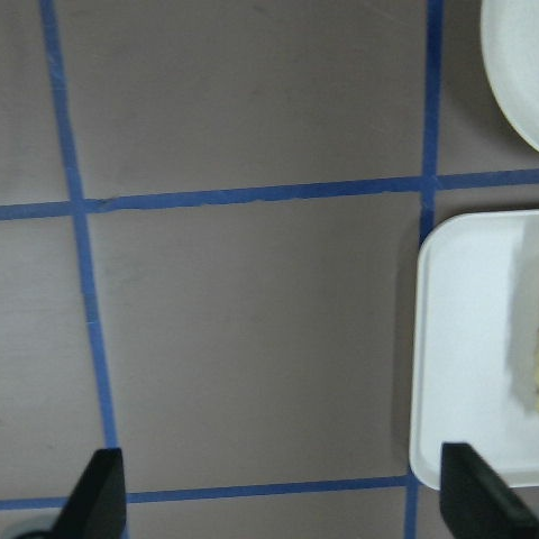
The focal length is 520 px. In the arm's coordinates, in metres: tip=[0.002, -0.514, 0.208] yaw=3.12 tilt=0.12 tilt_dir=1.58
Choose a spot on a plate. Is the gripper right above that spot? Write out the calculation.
Plate: at (483, 263)
Spot straight below the gripper: (255, 280)
Offset right in the picture ≈ 0.161 m
Offset up in the picture ≈ 0.008 m
Picture right, in the arm's axes = (cos(yaw), sin(yaw)) = (cos(3.12), sin(3.12)) = (-1.000, 0.022)
Picture up, in the arm's axes = (-sin(yaw), cos(yaw)) = (-0.022, -1.000)
Move = offset right × picture right + offset up × picture up = 0.161 × (-1.000, 0.022) + 0.008 × (-0.022, -1.000) = (-0.161, -0.004) m
Goal = tip + move = (0.002, -0.514) + (-0.161, -0.004) = (-0.159, -0.518) m
Distance to move = √((-0.161)² + (-0.004)²) = 0.161 m
Lined up (within 0.02 m)? 0.161 ≥ 0.02, so no
